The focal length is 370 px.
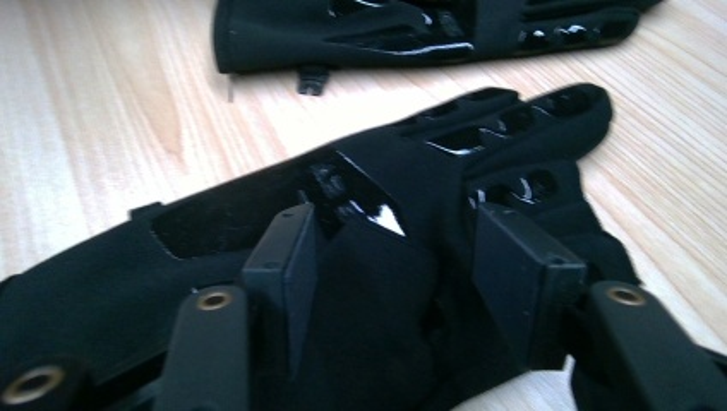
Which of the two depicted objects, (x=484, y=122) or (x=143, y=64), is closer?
(x=484, y=122)

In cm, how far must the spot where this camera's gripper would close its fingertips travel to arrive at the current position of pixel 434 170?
2.4

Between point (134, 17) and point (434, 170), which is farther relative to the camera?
point (134, 17)

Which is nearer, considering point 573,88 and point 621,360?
point 621,360

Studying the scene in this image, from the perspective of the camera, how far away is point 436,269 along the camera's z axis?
0.329ft

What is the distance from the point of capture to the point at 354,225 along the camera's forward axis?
0.355 ft

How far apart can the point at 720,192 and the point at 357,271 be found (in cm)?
14.6

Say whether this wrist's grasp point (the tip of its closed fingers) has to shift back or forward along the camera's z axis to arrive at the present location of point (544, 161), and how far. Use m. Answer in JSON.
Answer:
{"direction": "forward", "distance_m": 0.019}

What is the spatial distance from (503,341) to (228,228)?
0.078 m

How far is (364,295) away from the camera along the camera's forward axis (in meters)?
0.095

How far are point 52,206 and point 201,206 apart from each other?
7.6 centimetres

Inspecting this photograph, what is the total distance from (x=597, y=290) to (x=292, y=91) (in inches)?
5.46

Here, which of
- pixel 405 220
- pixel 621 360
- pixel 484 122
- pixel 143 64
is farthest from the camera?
pixel 143 64

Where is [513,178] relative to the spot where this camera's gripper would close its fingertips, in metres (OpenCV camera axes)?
(0.040, -0.015, 0.007)

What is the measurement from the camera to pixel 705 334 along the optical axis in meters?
0.118

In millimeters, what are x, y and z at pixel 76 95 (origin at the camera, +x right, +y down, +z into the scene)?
(-127, -49, 164)

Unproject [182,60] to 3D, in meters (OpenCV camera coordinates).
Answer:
(-0.084, -0.068, 0.173)

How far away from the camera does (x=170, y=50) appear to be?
17.7 centimetres

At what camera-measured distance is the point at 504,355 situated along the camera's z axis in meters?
0.092

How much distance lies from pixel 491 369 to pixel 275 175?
0.265 ft

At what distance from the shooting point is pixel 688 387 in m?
0.047

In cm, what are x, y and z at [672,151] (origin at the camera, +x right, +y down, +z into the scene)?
(12.6, -2.2, 15.0)

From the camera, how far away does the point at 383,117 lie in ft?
0.518

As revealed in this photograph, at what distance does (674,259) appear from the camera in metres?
0.129

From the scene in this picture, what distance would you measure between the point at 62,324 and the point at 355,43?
144mm

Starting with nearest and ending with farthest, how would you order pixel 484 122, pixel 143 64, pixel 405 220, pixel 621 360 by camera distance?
pixel 621 360, pixel 405 220, pixel 484 122, pixel 143 64

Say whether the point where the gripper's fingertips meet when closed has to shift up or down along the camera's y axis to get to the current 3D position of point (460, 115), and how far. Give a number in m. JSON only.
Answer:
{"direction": "up", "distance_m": 0.042}
